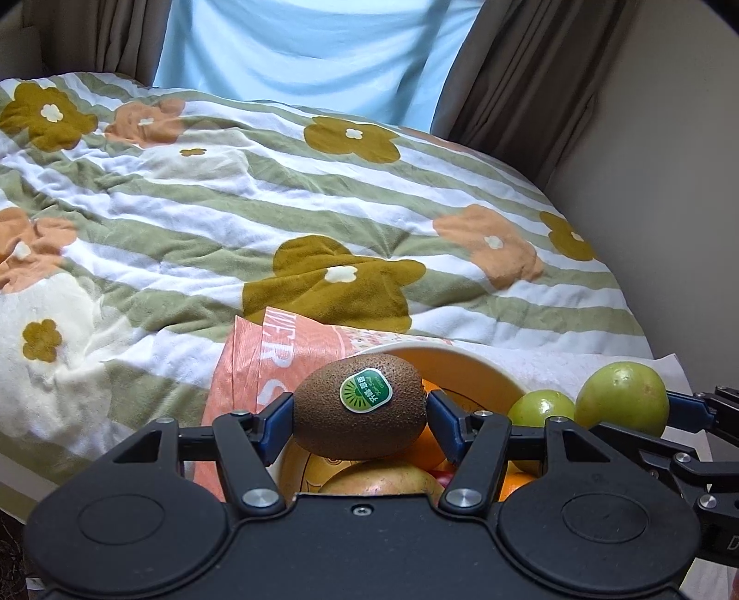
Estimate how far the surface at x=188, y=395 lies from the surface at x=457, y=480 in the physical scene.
371 millimetres
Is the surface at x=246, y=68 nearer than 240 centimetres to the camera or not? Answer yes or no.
Yes
